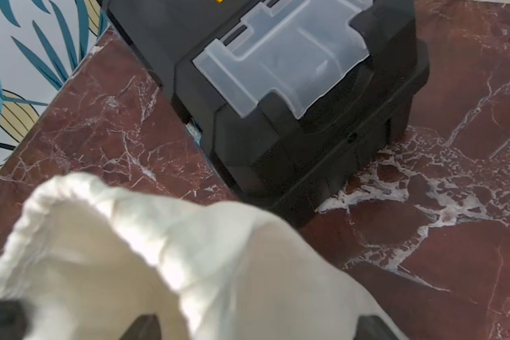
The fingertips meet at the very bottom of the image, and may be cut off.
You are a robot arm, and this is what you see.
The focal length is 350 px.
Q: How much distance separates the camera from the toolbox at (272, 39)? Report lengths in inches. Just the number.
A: 10.8
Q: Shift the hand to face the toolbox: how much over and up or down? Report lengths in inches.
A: right 0.4, up 1.1
